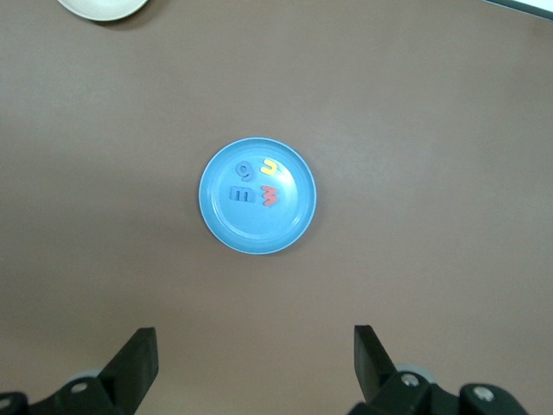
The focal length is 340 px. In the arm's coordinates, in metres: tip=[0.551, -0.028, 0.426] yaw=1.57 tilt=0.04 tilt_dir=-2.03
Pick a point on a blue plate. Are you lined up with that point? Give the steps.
Blue plate: pixel (260, 229)
Going straight down, the gripper lands at: (279, 219)
Error right in the image ≈ -0.033 m
Error up in the image ≈ -0.017 m
Image right, in the arm's axes = (cos(yaw), sin(yaw)) = (cos(1.57), sin(1.57)) = (0.001, 1.000)
Image up, in the arm's axes = (-sin(yaw), cos(yaw)) = (-1.000, 0.001)
Move = error right × image right + error up × image up = -0.033 × (0.001, 1.000) + (-0.017) × (-1.000, 0.001) = (0.017, -0.033) m
New position = tip + move = (0.551, -0.028) + (0.017, -0.033) = (0.568, -0.061) m
Distance to move = √(0.017² + (-0.033)²) = 0.037 m
Lined up (within 0.02 m)? 0.037 ≥ 0.02, so no
